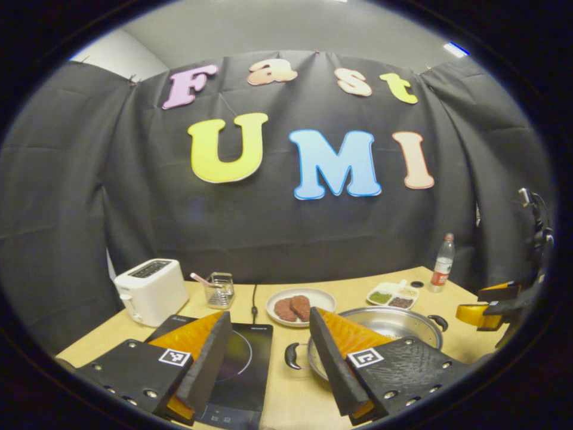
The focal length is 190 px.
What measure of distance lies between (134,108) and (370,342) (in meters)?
1.383

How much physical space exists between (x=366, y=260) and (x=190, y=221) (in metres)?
0.782

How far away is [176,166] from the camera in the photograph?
701 millimetres

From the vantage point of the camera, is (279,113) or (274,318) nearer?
(274,318)

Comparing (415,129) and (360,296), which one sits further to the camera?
(415,129)

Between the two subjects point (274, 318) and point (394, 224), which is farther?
point (394, 224)

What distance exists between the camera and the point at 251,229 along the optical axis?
74.0 cm

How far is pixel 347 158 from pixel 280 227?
0.424 meters

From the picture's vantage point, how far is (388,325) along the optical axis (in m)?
0.347

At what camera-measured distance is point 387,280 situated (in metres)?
0.661

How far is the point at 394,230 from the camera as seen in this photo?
30.41 inches

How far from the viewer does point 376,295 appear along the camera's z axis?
53.3 centimetres

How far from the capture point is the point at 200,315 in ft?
1.556

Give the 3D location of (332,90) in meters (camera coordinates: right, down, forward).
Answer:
(0.241, -0.691, 0.733)

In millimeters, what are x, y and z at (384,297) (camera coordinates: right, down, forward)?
(321, 298, 507)

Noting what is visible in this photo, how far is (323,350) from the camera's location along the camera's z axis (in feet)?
0.303

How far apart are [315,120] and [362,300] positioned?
815mm
